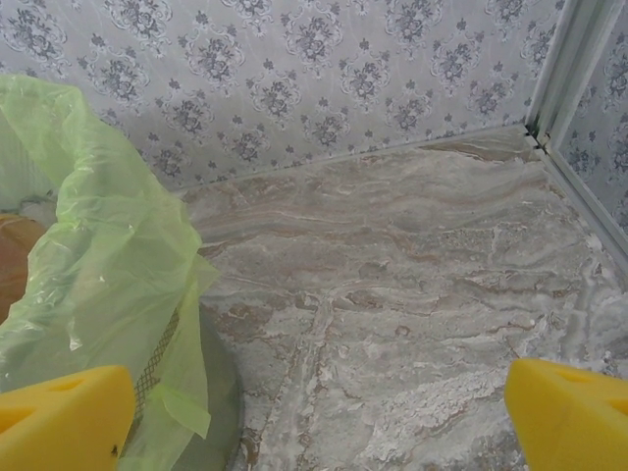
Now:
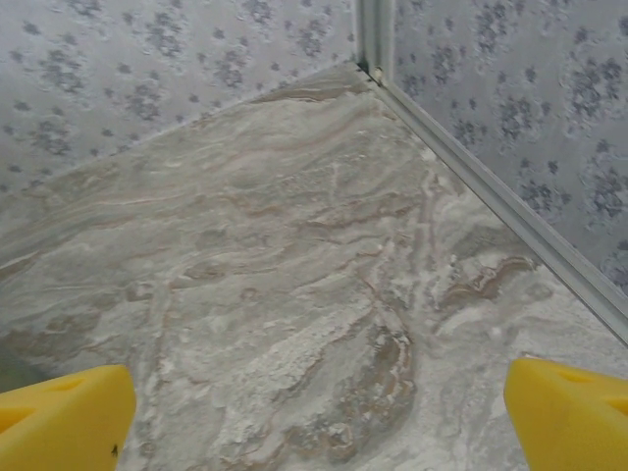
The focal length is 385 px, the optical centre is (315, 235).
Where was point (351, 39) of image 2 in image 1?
[528, 104]
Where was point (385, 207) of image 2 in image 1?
[541, 284]
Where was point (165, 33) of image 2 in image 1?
[366, 79]
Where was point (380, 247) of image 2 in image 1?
[532, 322]
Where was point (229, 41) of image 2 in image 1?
[416, 92]
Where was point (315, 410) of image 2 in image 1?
[453, 455]
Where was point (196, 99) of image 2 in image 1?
[370, 134]
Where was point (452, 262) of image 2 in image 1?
[606, 358]
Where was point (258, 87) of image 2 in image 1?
[426, 133]
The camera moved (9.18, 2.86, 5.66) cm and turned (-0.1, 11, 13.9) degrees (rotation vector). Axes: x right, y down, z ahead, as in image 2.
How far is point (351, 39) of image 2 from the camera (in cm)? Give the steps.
Match in image 1: (528, 104)
Lens distortion: small
With the camera's turn undone = (528, 104) rotated by (0.1, -11, -13.9) degrees = (407, 77)
Disparity in x = 407 - 351 = 56 px
Pixels from centre = 407 - 315 = 92 px
Depth = (focal length · move right - pixels from centre · move ahead) / disparity = (385 · 9.18 - 92 · 5.66) / 56 = (3534.3 - 520.72) / 56 = 3013.58 / 56 = 53.8 cm
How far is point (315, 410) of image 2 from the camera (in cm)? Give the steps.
Match in image 1: (453, 455)
Lens distortion: small
With the camera's turn undone = (453, 455) rotated by (0.1, -11, -13.9) degrees = (419, 413)
Disparity in x = 419 - 315 = 104 px
Pixels from centre = 419 - 315 = 104 px
Depth = (focal length · move right - pixels from centre · move ahead) / disparity = (385 · 9.18 - 104 · 5.66) / 104 = (3534.3 - 588.64) / 104 = 2945.66 / 104 = 28.3 cm
